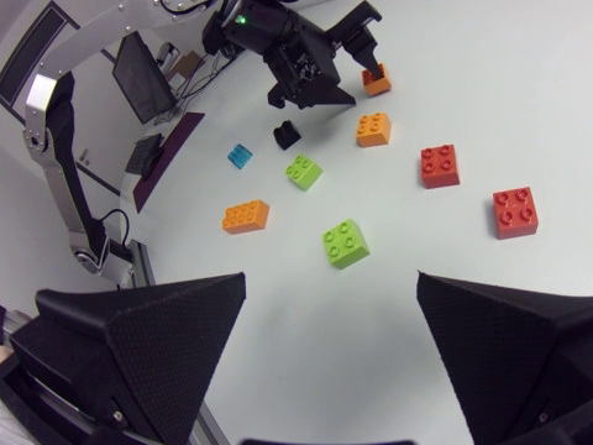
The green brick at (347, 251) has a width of 1.3 inches.
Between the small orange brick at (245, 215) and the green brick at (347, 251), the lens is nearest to the green brick.
